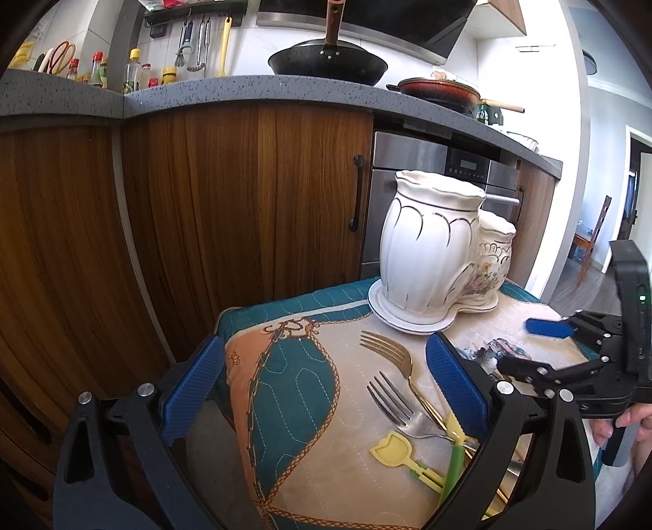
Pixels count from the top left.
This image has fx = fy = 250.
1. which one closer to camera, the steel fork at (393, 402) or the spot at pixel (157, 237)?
Closer: the steel fork at (393, 402)
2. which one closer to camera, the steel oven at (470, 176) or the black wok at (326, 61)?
Closer: the black wok
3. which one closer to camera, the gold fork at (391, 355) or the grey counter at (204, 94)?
Closer: the gold fork
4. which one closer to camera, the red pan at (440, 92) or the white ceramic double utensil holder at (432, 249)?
Closer: the white ceramic double utensil holder
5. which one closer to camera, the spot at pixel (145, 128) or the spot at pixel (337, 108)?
Closer: the spot at pixel (145, 128)
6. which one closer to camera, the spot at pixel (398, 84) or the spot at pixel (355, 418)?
Closer: the spot at pixel (355, 418)
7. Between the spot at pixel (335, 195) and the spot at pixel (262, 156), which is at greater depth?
The spot at pixel (335, 195) is the farther one.
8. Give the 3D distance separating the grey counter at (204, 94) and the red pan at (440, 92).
Approximately 738 millimeters.
